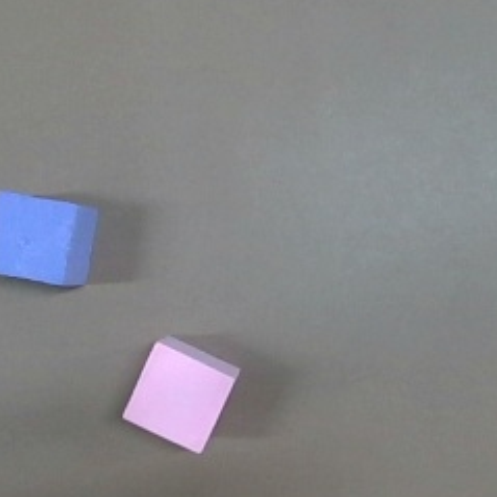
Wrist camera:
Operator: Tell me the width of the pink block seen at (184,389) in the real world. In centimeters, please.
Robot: 6.0 centimeters
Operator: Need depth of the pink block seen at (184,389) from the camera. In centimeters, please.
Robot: 57.0 centimeters
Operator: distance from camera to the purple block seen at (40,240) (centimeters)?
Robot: 55.9 centimeters
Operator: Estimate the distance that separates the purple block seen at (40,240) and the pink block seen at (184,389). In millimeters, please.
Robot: 144 millimeters
